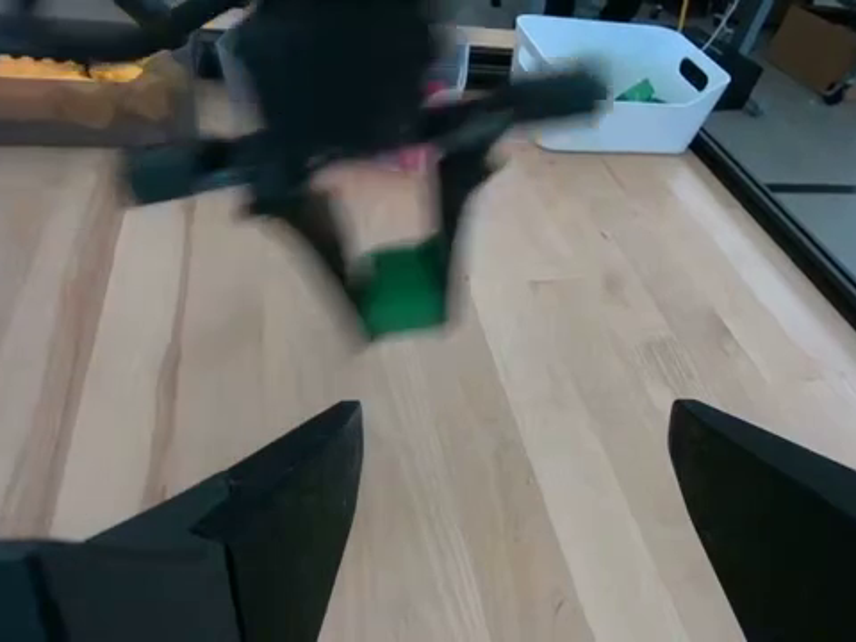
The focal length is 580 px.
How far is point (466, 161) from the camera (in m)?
0.20
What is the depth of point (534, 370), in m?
0.35
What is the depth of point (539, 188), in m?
0.50
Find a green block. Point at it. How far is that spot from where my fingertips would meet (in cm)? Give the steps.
Where the fingertips would meet: at (515, 424), depth ≈ 10.9 cm
Green block: at (403, 296), depth ≈ 23.4 cm
Forward = object depth - fingertip depth = 23.4 - 10.9 = 12.5 cm
Right of the fingertips ≈ -3.3 cm
Down from the fingertips ≈ -3.0 cm
Total distance = sqrt(forward^2 + right^2 + down^2) = sqrt(12.5^2 + (-3.3)^2 + (-3.0)^2) = 13.3 cm
